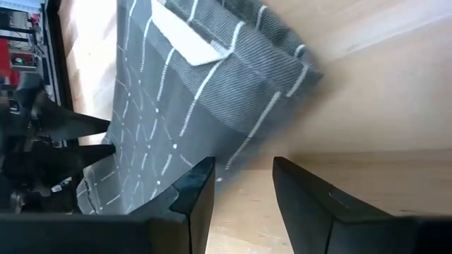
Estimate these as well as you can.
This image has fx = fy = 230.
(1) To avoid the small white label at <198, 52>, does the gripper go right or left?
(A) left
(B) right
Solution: (B) right
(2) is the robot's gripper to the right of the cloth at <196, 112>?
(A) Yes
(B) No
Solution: (A) Yes
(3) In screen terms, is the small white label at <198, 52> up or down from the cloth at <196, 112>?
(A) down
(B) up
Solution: (B) up
